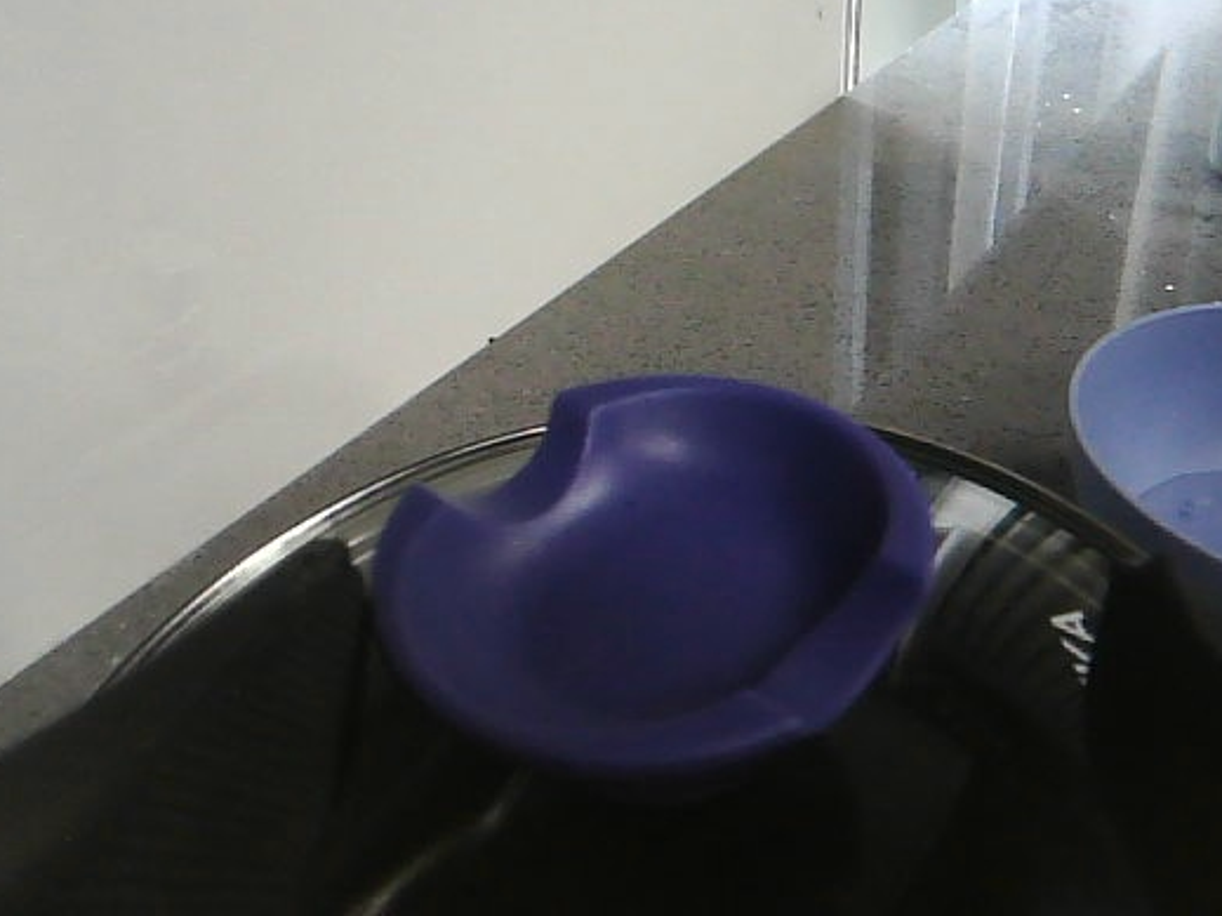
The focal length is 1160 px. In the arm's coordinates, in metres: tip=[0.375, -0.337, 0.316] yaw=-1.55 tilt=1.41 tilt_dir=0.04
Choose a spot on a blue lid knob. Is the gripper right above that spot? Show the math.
Blue lid knob: pixel (658, 573)
Spot straight below the gripper: (739, 686)
Gap right in the image ≈ -0.010 m
Gap up in the image ≈ 0.016 m
Image right, in the arm's axes = (cos(yaw), sin(yaw)) = (cos(-1.55), sin(-1.55)) = (0.021, -1.000)
Image up, in the arm's axes = (-sin(yaw), cos(yaw)) = (1.000, 0.021)
Move = gap right × image right + gap up × image up = -0.010 × (0.021, -1.000) + 0.016 × (1.000, 0.021) = (0.016, 0.010) m
Target = tip + move = (0.375, -0.337) + (0.016, 0.010) = (0.391, -0.327) m
Distance to move = √(0.016² + 0.010²) = 0.019 m
Lined up (within 0.02 m)? 0.019 < 0.02, so yes
